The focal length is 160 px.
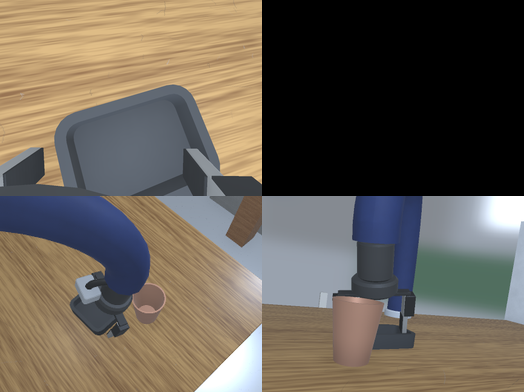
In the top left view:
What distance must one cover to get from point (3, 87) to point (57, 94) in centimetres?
4.5

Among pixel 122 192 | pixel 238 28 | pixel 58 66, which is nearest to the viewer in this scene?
pixel 122 192

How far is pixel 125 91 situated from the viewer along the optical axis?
0.150 metres

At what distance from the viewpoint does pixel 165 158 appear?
0.452 feet

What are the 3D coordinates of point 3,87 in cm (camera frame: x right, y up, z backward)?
(-11.1, 0.9, -13.8)

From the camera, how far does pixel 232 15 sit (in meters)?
0.188

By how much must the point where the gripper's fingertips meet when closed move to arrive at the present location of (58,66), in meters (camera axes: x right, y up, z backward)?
(-0.054, 0.076, -0.033)

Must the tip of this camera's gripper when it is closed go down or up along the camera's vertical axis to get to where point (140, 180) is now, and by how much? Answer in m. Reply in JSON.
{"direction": "down", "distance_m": 0.022}

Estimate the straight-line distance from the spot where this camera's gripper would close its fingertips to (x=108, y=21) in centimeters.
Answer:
13.6

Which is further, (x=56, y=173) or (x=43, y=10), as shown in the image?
(x=43, y=10)

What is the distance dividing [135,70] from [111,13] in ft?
0.223

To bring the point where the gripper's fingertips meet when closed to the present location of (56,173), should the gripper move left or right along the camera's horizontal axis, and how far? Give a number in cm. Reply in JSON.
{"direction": "left", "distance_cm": 4.7}

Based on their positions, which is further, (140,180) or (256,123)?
(256,123)

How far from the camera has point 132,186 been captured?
129 mm

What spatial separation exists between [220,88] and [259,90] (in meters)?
0.046

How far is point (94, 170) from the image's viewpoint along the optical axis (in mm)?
129

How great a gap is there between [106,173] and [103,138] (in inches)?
1.12

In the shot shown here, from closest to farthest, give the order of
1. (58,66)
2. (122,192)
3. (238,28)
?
(122,192) → (58,66) → (238,28)

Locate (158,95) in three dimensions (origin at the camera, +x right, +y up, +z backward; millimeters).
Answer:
(22, 2, -126)

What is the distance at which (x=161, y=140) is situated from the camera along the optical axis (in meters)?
0.141

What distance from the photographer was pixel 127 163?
133 mm

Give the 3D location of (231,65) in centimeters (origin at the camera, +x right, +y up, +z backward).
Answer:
(10.8, 3.5, -17.2)

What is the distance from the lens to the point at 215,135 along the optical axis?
15.1 cm

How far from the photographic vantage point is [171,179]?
13.2 cm

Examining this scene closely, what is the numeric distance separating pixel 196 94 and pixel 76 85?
0.116 meters

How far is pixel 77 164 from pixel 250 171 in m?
0.154
